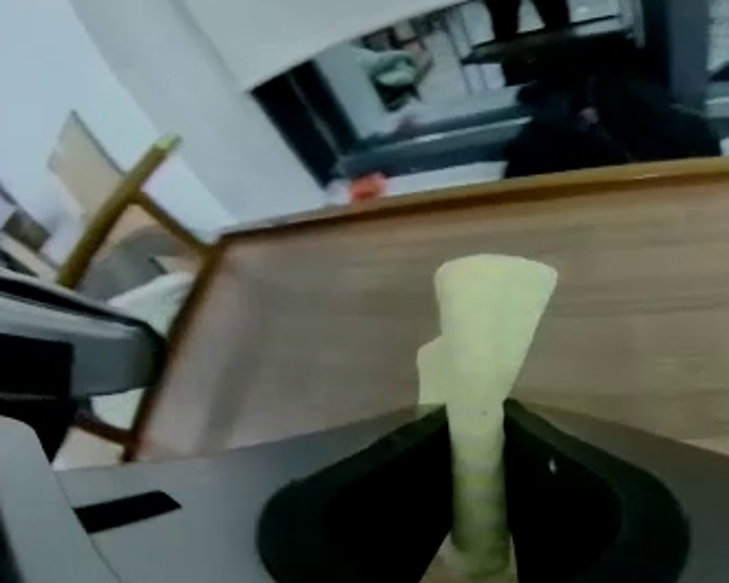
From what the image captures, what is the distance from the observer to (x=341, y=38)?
50.2cm

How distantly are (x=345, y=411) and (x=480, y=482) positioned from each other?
0.412 ft

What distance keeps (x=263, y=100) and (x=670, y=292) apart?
896mm

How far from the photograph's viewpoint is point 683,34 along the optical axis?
0.255 metres

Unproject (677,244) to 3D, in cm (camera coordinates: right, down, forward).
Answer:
(16.5, -2.1, 12.7)

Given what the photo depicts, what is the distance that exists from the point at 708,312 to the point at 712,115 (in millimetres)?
637

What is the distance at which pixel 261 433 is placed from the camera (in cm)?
24.5

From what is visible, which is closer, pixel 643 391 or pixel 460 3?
pixel 643 391

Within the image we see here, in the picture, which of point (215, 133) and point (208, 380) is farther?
point (215, 133)

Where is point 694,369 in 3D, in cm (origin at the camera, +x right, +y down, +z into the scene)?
(14.0, 4.2, 10.1)

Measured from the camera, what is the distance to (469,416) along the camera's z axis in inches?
3.74

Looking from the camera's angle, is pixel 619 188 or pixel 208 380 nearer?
pixel 619 188

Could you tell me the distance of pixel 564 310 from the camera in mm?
155

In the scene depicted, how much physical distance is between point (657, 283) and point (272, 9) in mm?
713

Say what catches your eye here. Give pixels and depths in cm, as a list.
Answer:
- pale yellow cloth (484, 334): 9.8 cm

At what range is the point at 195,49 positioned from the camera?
24.45 inches

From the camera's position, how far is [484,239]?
0.209m

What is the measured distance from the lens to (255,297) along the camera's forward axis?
1.088ft
